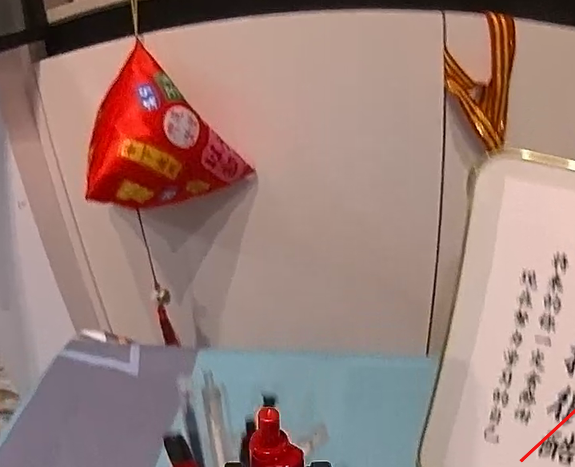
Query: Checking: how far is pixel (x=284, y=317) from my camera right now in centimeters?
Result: about 71.3 centimeters
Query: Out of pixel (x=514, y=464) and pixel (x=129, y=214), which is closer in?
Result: pixel (x=514, y=464)
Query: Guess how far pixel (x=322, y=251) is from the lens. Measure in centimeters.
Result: about 65.2 centimeters
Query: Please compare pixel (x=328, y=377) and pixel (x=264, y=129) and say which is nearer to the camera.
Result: pixel (x=328, y=377)
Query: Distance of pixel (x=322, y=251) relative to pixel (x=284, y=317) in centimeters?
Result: about 12.7 centimeters
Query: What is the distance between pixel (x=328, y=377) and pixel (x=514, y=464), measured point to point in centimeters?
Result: about 19.4 centimeters
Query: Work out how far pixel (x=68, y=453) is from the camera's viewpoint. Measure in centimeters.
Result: about 36.9 centimeters
